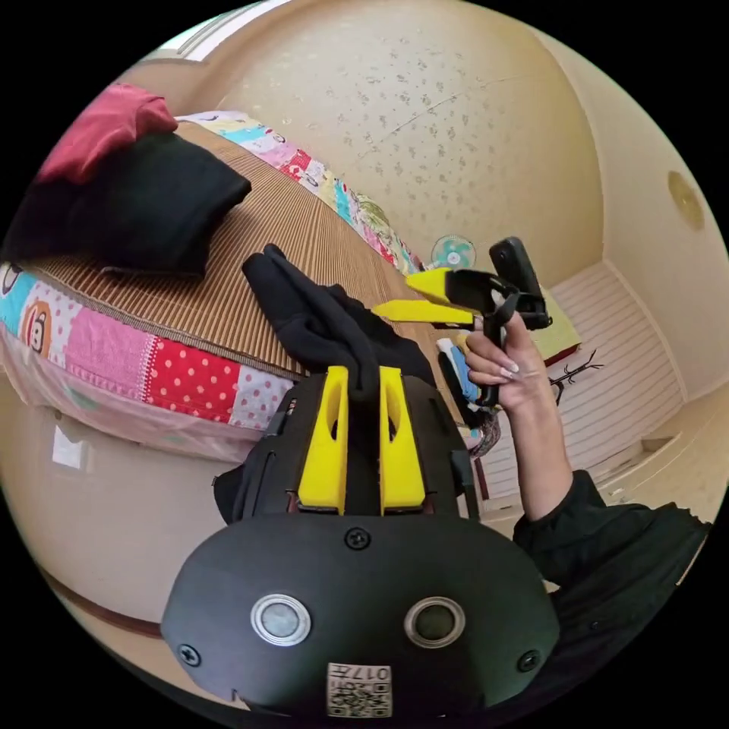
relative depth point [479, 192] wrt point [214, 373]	116 cm
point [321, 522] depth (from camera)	5 cm
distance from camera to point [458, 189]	138 cm
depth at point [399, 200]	148 cm
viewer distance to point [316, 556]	4 cm
